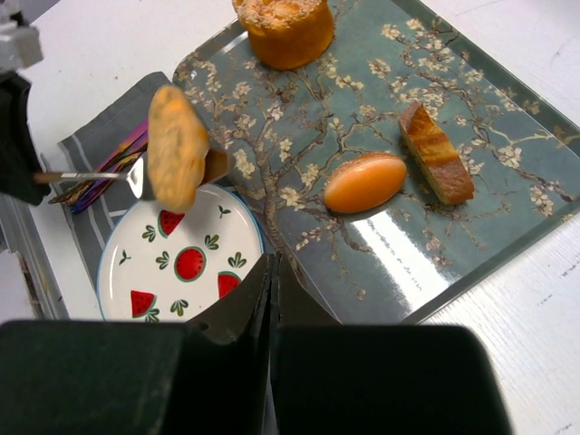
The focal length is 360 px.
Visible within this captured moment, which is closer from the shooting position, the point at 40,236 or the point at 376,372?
the point at 376,372

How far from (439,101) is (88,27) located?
57.6 cm

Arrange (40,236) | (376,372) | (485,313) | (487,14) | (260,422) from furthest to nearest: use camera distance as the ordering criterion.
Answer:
(40,236) > (487,14) > (485,313) > (260,422) > (376,372)

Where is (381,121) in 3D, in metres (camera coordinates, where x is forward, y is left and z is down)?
(0.401, -0.103, -0.114)

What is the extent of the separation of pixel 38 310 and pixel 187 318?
218 mm

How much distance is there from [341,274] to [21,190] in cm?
33.9

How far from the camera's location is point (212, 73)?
0.486m

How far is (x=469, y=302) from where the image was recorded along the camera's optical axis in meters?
0.329

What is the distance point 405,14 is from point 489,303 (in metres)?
0.352

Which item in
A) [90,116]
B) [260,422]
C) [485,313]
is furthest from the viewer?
[90,116]

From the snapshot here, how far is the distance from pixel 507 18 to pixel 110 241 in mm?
533

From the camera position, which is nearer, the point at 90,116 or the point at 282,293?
the point at 282,293

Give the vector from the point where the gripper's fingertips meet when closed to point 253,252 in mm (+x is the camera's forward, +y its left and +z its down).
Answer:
(238, 34, 16)

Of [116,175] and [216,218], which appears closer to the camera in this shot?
[216,218]

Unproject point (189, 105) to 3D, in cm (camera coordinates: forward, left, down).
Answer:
(33.1, 9.4, -11.0)

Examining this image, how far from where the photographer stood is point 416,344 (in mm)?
32

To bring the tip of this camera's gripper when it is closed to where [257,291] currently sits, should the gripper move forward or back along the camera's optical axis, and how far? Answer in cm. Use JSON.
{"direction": "back", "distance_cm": 4.9}

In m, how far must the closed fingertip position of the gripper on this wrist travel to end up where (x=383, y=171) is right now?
0.218

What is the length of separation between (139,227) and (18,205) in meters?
0.226

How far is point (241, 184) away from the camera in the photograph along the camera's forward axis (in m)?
0.424

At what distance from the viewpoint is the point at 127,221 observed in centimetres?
43.2

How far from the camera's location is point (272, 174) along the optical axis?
0.417 meters

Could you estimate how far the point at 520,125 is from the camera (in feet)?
1.188

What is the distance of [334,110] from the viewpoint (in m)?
0.419

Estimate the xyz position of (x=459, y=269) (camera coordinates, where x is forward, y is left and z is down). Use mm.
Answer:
(338, -161, 45)

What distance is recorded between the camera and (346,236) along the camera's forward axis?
37.3 cm

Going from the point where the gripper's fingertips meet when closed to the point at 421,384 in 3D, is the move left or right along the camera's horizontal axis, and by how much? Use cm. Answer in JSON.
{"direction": "right", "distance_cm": 1.8}
